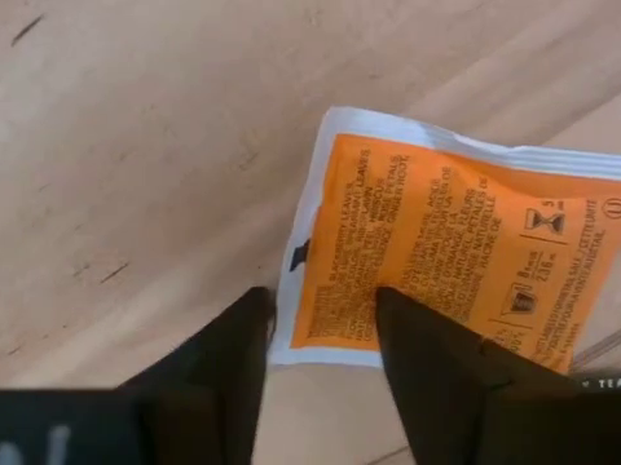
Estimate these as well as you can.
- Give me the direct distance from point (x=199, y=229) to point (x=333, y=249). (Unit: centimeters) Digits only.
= 3.0
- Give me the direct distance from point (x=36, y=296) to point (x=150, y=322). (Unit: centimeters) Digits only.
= 2.6
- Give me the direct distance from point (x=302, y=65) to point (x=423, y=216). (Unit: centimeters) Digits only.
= 4.1
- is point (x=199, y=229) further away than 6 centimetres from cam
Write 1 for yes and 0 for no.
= 1
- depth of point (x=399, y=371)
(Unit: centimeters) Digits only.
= 9.0
